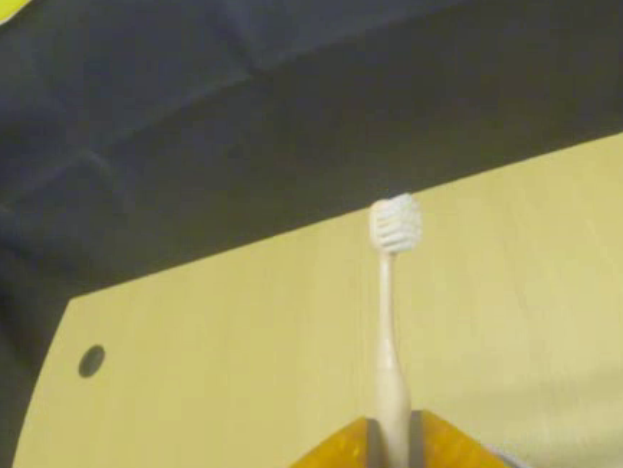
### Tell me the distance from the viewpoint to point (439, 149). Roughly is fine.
About 20 inches.

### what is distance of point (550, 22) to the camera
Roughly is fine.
Roughly 15 inches from the viewpoint.

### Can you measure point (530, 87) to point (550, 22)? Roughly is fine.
Best guess: 3 inches.

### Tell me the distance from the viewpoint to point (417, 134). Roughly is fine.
I'd estimate 20 inches.

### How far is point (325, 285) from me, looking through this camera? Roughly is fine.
Around 18 inches.

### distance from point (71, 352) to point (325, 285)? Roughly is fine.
My estimate is 17 inches.

